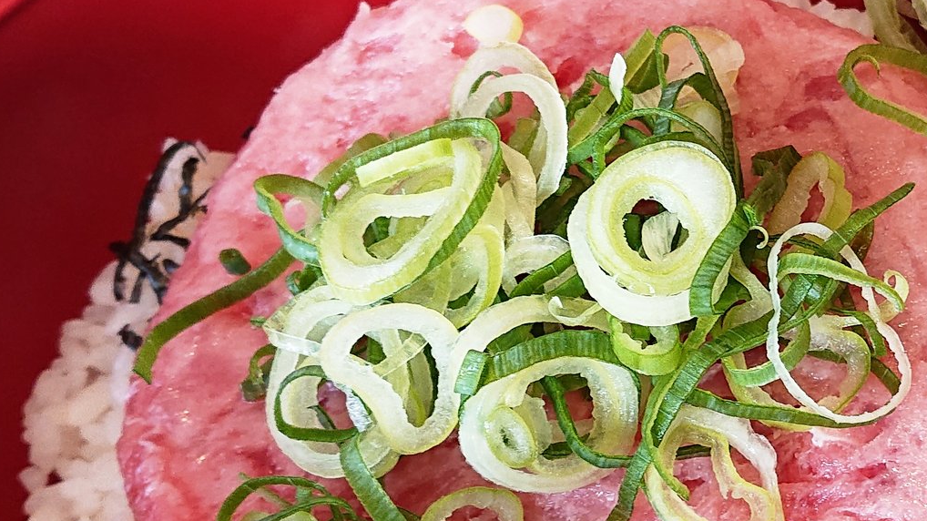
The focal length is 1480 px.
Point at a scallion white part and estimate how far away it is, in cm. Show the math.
Pixel: (659, 254)
Edges: (613, 314), (692, 144)
Span in the image = sqrt((692 - 613)^2 + (314 - 144)^2) = 187 px
Physical span ≈ 1.9 cm
Depth = focal length * physical span / span in the image = 1480 * 1.9 / 187 = 15.0 cm
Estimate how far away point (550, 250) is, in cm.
15.8
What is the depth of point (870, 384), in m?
0.16
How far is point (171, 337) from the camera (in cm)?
17.4
